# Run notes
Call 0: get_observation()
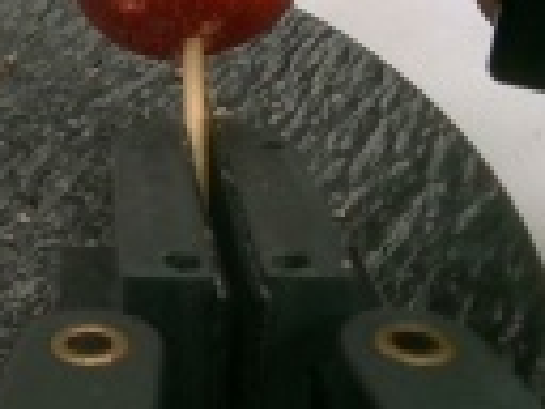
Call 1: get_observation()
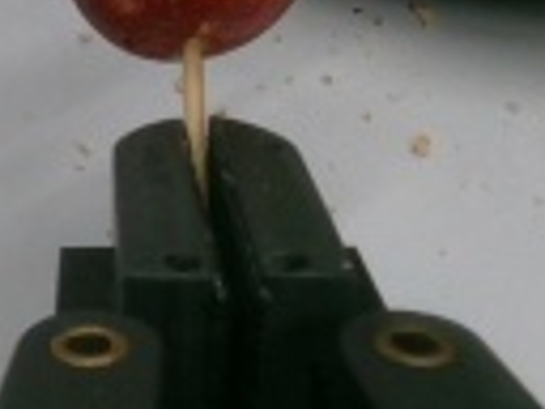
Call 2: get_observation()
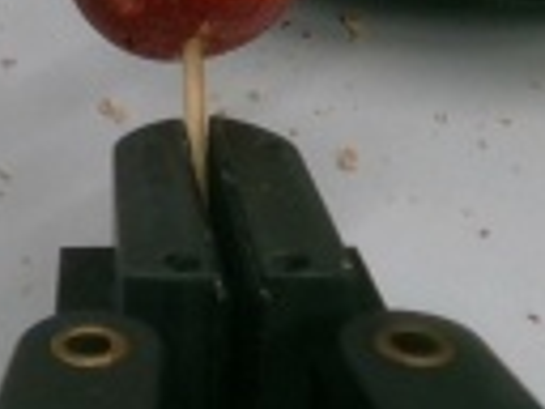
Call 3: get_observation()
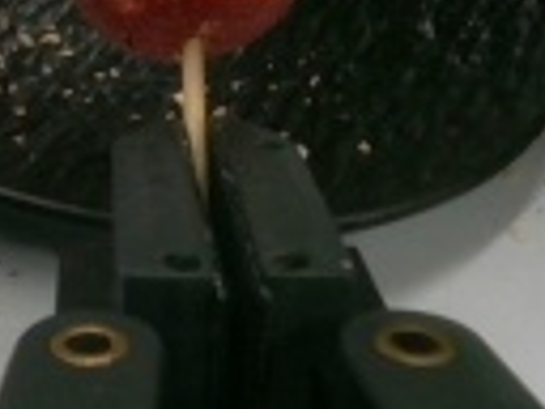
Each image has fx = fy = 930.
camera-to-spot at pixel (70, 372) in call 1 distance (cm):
7
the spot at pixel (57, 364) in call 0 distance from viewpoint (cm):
7
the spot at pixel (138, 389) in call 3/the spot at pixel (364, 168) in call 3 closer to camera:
spot at pixel (138, 389) in call 3
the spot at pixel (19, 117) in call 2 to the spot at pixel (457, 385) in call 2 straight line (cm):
11
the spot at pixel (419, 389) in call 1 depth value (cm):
7
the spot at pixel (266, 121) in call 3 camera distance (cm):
20
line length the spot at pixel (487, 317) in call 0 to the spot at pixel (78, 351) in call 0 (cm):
16
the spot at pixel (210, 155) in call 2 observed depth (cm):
10
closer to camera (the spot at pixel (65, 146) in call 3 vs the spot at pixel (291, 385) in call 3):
spot at pixel (291, 385) in call 3
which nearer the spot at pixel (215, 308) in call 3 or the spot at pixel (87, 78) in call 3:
spot at pixel (215, 308) in call 3
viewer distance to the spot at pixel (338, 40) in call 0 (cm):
27
